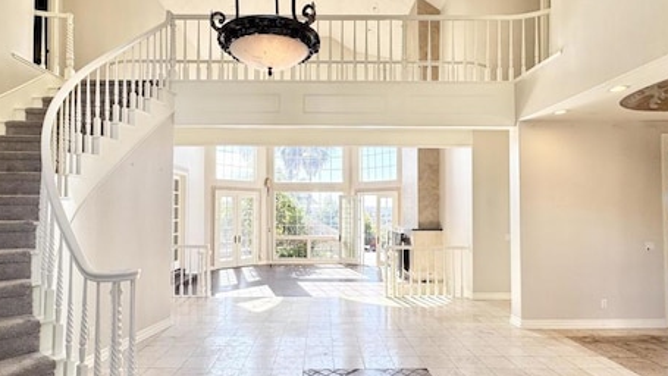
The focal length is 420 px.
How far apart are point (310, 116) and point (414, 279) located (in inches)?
164

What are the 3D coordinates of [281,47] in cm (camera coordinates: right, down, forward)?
(-35, -91, 277)

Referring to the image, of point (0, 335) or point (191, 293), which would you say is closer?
point (0, 335)

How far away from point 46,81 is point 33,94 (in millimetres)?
366

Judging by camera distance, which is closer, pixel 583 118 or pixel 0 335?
pixel 0 335

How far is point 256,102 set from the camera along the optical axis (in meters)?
5.18

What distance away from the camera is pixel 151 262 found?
182 inches

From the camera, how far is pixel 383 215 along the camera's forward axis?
1135 centimetres

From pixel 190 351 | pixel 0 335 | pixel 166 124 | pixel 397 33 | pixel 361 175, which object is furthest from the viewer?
pixel 361 175

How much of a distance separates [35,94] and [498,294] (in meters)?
6.93

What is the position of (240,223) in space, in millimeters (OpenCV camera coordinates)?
(-2506, 970, 11065)

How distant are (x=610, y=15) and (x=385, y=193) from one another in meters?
7.93

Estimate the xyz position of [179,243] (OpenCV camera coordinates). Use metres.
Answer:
(-3.45, 1.24, 9.24)

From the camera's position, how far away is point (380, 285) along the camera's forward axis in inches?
315

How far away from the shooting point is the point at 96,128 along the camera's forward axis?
373 cm

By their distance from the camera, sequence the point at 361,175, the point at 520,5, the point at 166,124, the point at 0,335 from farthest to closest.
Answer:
the point at 361,175
the point at 520,5
the point at 166,124
the point at 0,335

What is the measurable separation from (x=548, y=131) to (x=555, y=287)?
6.19ft

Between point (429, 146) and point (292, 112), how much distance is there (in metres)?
2.57

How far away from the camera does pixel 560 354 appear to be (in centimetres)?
422

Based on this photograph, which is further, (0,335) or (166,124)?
(166,124)

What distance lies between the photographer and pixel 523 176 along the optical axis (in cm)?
517

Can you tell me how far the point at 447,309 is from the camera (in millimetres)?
6055

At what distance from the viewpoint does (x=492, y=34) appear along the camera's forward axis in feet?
21.4
